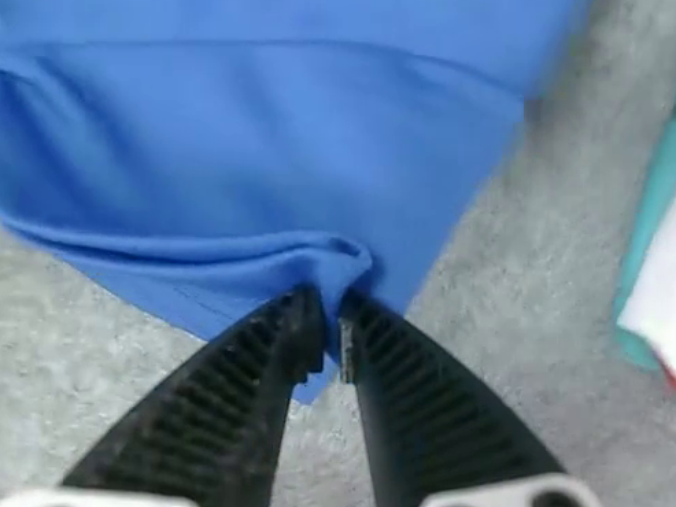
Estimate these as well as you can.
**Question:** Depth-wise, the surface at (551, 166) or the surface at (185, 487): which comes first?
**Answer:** The surface at (185, 487)

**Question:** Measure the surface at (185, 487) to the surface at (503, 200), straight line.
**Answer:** 6.3 inches

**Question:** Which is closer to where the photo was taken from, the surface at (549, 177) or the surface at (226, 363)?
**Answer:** The surface at (226, 363)

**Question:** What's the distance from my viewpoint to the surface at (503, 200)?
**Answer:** 8.5 inches

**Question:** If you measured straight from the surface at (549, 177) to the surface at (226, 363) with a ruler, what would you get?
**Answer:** 5.7 inches

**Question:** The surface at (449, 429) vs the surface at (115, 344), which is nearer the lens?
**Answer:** The surface at (449, 429)

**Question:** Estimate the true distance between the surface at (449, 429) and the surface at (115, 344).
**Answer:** 6.9 inches

